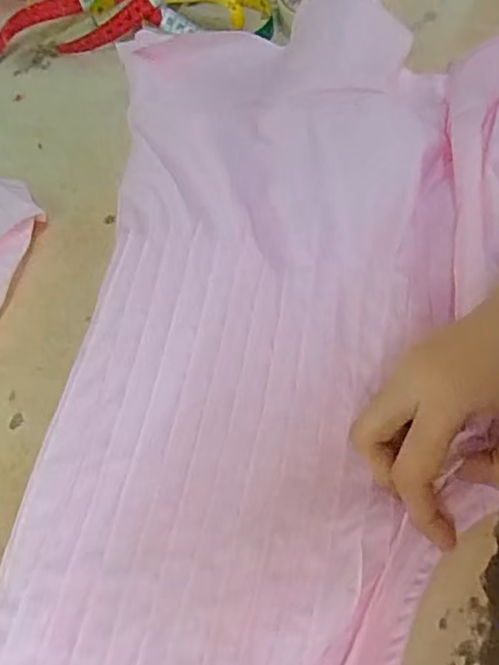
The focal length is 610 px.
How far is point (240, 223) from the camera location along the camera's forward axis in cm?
37.2

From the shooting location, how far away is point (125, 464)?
299mm

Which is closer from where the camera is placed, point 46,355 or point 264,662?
point 264,662

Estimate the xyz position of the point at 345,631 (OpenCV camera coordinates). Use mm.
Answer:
(41, 127, 265)

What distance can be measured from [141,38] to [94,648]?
0.398 m

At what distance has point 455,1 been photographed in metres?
0.510

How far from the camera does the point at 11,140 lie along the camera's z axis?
471mm

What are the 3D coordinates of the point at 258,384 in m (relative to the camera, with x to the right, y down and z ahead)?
(0.005, 0.027, 0.324)

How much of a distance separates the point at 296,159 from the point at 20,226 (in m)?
0.186

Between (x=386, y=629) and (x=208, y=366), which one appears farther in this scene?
(x=208, y=366)

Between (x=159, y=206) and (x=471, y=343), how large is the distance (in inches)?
8.29

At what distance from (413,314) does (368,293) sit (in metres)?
0.027

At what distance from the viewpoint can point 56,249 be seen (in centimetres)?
40.9

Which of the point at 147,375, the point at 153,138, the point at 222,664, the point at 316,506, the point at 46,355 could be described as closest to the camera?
the point at 222,664

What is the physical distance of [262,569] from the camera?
0.879ft

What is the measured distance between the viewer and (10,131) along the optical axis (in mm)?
477

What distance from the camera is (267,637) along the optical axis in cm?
25.7

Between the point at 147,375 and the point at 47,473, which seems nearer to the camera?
the point at 47,473

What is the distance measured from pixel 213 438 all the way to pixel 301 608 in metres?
0.088

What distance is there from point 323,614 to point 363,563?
0.029 metres

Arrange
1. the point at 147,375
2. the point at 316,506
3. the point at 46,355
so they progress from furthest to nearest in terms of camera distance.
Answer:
the point at 46,355 > the point at 147,375 > the point at 316,506

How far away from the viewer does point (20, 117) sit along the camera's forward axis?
0.487 metres

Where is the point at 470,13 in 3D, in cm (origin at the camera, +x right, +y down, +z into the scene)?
(18.6, -26.8, 50.8)
